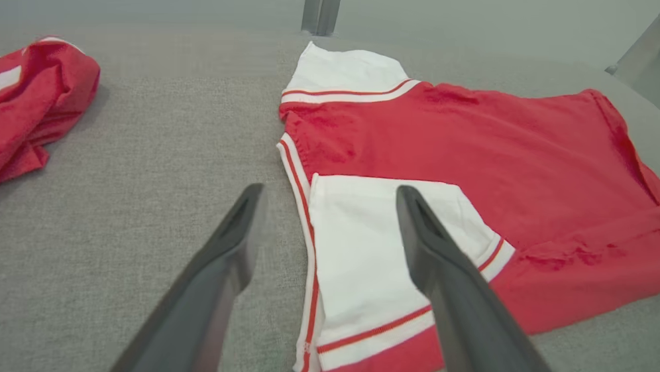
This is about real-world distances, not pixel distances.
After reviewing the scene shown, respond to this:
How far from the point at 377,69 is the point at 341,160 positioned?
168mm

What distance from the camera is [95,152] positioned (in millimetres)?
234

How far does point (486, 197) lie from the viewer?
0.281 metres

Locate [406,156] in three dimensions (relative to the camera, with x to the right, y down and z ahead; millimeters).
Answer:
(67, -26, 286)

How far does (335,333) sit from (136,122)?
0.743 feet

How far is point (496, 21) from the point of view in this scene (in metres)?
0.813

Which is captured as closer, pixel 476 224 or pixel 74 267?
pixel 74 267

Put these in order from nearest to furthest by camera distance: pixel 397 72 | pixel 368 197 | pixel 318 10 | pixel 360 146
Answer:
1. pixel 368 197
2. pixel 360 146
3. pixel 397 72
4. pixel 318 10

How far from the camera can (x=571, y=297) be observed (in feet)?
0.780

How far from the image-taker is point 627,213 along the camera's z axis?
1.018ft

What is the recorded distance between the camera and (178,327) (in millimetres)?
63

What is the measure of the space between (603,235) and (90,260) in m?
0.386

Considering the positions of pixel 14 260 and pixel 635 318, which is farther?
pixel 635 318

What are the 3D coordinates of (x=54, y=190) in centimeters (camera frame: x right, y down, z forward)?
(-18.8, 0.3, 20.9)

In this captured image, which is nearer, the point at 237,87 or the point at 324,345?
the point at 324,345

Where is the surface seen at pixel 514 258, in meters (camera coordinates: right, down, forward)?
(0.136, 0.053, 0.242)

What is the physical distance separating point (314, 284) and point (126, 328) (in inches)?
4.29

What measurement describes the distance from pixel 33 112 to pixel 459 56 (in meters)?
0.504

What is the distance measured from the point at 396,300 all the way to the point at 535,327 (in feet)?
0.356

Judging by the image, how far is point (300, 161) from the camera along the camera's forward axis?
0.251m

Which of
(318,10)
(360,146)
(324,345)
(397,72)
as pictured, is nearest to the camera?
(324,345)

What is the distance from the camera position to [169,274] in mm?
195

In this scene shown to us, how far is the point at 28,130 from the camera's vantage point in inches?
7.94
